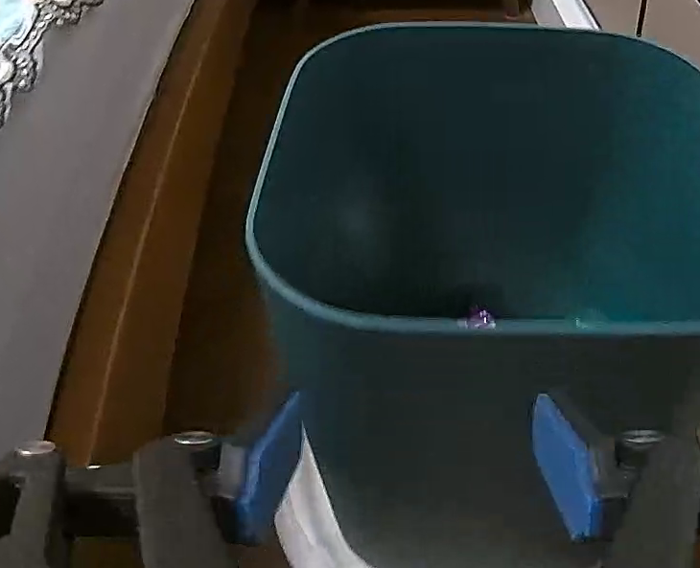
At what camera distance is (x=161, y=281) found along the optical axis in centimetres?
57.8

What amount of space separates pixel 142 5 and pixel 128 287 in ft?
0.85

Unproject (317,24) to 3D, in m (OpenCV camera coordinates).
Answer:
(-0.066, -0.485, 1.290)

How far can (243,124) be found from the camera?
1.08m

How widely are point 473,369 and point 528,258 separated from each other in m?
0.25

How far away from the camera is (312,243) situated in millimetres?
370

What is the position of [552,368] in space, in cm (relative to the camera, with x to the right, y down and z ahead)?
(7.1, 3.0, 24.6)

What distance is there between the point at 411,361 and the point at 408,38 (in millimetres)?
213

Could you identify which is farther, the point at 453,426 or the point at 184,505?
the point at 453,426

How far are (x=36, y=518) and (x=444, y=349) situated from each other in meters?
0.18

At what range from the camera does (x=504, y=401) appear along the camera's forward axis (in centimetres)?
26.6

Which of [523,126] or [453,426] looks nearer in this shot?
[453,426]

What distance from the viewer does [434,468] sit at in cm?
31.7

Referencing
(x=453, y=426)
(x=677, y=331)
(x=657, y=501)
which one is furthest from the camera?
(x=453, y=426)

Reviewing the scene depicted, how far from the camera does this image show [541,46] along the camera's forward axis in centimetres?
38.2

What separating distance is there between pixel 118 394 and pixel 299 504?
0.472ft

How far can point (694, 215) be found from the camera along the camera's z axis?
1.148 feet

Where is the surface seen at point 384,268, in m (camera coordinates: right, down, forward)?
(0.022, -0.010, 0.475)

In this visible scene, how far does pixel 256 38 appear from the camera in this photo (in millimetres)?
1260

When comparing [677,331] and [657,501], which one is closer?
[657,501]

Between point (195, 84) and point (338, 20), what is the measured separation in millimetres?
673

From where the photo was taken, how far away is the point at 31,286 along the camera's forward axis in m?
0.40

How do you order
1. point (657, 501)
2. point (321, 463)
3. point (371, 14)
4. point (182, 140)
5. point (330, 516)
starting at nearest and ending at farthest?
point (657, 501), point (321, 463), point (330, 516), point (182, 140), point (371, 14)
